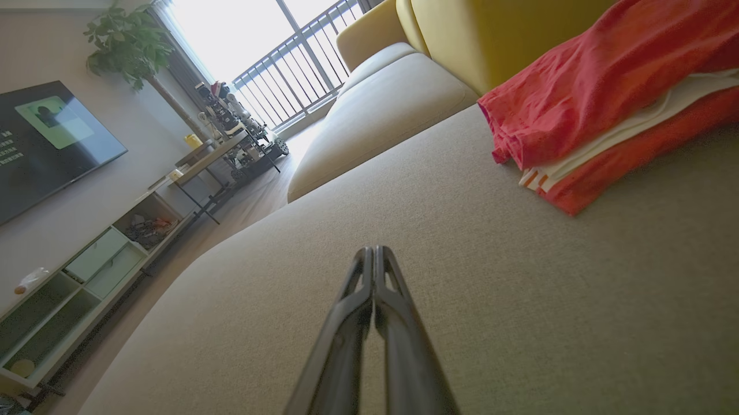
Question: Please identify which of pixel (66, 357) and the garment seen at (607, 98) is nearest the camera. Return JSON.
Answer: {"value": "garment seen at (607, 98)"}

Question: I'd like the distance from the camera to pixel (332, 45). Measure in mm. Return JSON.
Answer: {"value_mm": 3430}

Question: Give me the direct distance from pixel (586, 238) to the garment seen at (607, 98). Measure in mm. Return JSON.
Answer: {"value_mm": 95}

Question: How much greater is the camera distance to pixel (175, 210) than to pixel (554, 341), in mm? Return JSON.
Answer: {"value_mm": 2298}

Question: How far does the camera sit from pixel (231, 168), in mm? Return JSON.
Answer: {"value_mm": 3135}

